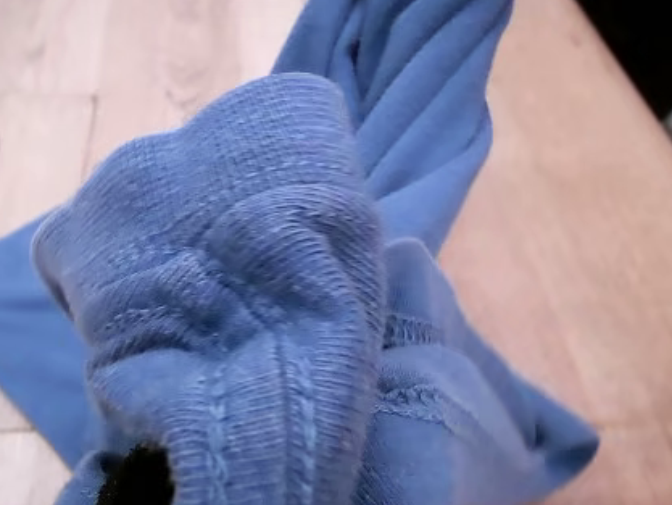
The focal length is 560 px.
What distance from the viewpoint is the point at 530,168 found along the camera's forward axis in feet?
1.679

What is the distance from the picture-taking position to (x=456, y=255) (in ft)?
1.451

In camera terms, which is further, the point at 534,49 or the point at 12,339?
the point at 534,49

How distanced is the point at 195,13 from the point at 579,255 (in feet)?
1.465

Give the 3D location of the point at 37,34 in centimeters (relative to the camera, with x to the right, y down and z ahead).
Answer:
(-29.9, -21.9, 53.9)

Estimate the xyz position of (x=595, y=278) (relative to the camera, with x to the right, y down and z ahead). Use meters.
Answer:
(0.195, 0.020, 0.444)

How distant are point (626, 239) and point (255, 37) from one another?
0.394 meters

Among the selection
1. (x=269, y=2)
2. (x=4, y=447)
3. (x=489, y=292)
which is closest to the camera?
(x=4, y=447)

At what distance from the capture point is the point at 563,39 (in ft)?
2.089

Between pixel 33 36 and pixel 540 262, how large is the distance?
0.518 m

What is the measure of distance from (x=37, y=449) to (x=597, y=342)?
0.372m

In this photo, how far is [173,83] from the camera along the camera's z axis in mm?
521

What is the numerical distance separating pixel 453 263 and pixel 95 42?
40.8 cm

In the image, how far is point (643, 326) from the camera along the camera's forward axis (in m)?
0.420

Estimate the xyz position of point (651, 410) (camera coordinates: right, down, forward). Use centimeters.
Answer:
(20.3, 10.2, 38.0)

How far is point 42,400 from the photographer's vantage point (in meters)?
0.325

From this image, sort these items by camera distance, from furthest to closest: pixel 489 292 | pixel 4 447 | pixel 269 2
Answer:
pixel 269 2 → pixel 489 292 → pixel 4 447

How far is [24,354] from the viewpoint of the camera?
1.110 ft

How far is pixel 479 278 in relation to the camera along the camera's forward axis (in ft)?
1.416

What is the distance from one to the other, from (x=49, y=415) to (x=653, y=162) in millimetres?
534

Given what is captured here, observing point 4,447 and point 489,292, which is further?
point 489,292

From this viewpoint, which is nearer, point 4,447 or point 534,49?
point 4,447

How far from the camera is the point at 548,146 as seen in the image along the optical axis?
0.532 meters
